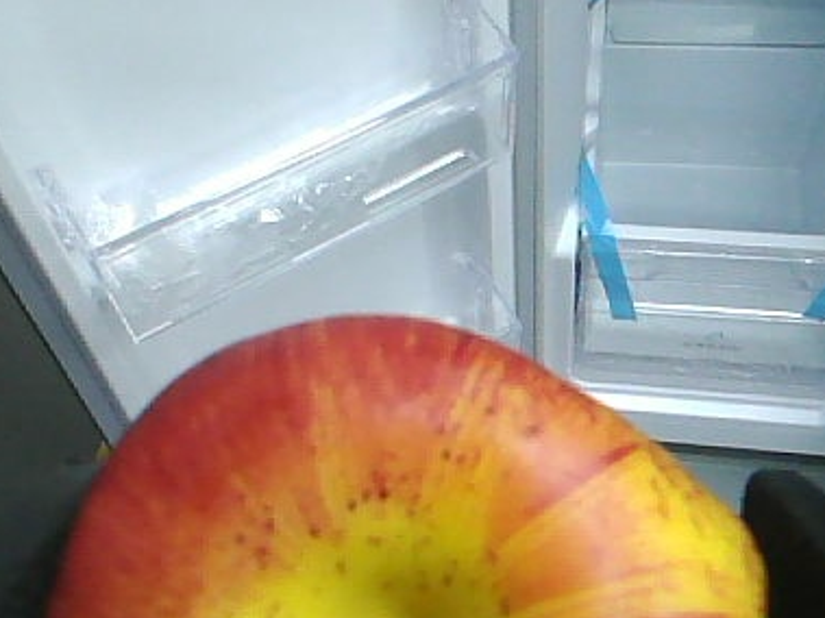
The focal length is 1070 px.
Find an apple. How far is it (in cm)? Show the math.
Location: (384, 582)
Edges: (59, 573), (762, 573)
Span in the image = 762 - 59 = 703 px
Actual span ~ 6.2 cm
Depth = focal length * actual span / span in the image = 1070 * 6.2 / 703 = 9.4 cm
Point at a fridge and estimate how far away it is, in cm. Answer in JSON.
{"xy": [625, 81], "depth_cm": 132.1}
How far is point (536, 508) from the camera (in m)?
0.09
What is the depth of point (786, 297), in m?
1.10
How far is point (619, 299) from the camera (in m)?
1.12
